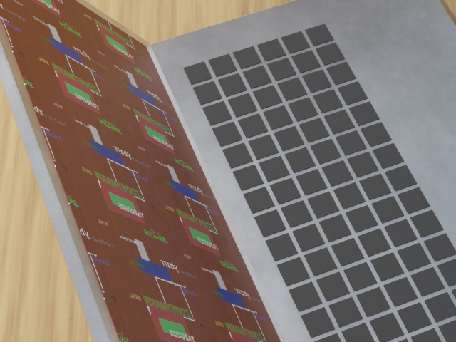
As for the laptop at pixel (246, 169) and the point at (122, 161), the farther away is the laptop at pixel (246, 169).
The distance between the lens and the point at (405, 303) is sixty-eight centimetres.
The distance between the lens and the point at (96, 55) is sixty-nine centimetres.
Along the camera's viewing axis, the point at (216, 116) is seventy-six centimetres out.
